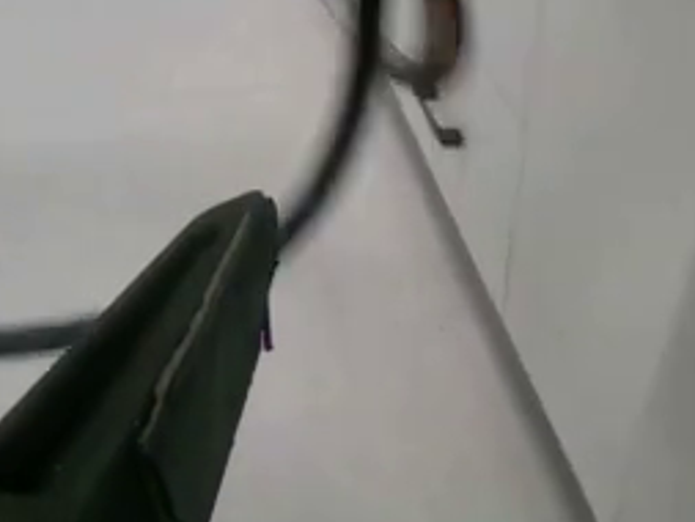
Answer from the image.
What distance separates point <83, 451> from the camera?
0.089 m.
What distance separates point <509, 473> from the camera?
0.825 m.
What distance separates point <177, 70> from the camera?
1.320 m.
What distance separates point <306, 122> from the camera?
1.222 m.
What distance separates point <372, 407> from the camera?
0.890 m.
